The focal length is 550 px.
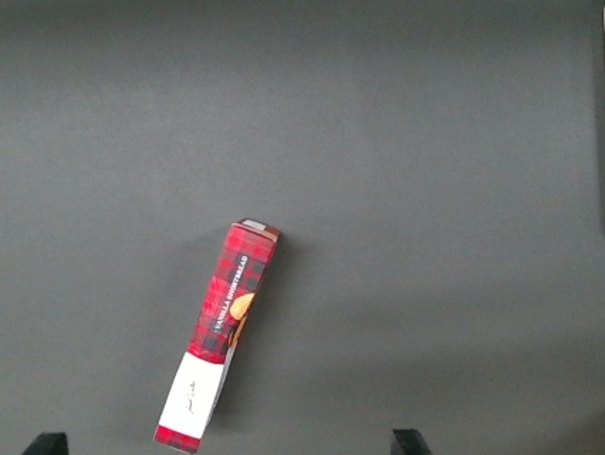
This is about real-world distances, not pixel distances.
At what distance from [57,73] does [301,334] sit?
35.9cm

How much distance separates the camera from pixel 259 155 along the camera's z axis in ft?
1.803

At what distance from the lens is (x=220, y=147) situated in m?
0.548

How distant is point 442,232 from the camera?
1.835 ft

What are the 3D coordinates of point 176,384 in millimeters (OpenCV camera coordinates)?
(-113, 141, 481)

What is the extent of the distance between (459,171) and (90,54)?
15.03 inches

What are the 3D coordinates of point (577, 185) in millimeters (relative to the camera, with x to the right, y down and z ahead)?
(270, -41, 562)

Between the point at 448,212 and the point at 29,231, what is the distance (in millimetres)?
424

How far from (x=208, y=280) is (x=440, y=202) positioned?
246 mm

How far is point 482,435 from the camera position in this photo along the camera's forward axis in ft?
1.887

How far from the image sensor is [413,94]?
1.805 ft

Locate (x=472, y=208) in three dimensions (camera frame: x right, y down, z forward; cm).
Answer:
(16.7, -1.8, 55.8)

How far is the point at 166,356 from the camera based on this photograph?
22.04 inches

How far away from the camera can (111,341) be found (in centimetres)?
55.7

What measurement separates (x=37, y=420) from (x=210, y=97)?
0.394m

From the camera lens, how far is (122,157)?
54.6 cm

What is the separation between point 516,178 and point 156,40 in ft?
1.240

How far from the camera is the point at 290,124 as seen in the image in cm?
54.9
